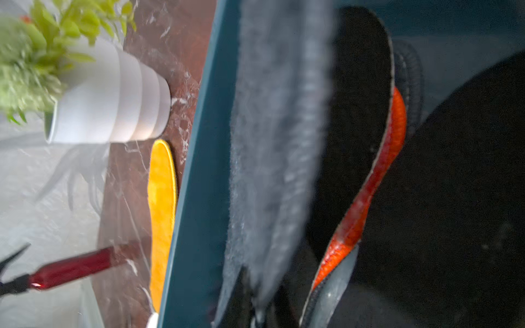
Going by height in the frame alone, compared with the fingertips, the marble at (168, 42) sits higher.
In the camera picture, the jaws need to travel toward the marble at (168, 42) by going up.
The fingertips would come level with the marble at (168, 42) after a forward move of 26 cm.
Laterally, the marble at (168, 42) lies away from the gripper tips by 13 cm to the left.
